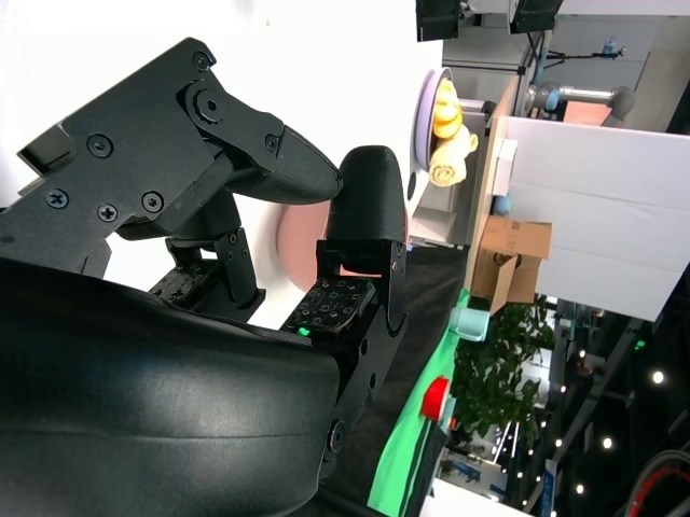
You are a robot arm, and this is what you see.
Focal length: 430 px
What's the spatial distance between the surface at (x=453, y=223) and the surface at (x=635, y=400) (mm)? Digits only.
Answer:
3964
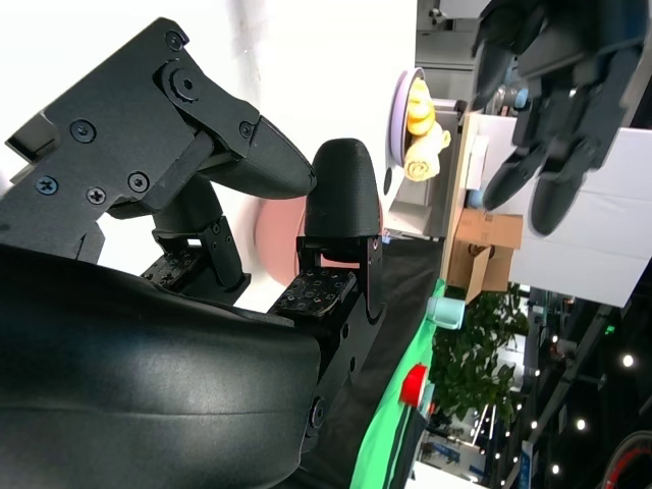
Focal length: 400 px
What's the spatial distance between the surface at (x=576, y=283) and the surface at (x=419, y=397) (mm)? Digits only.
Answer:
1612
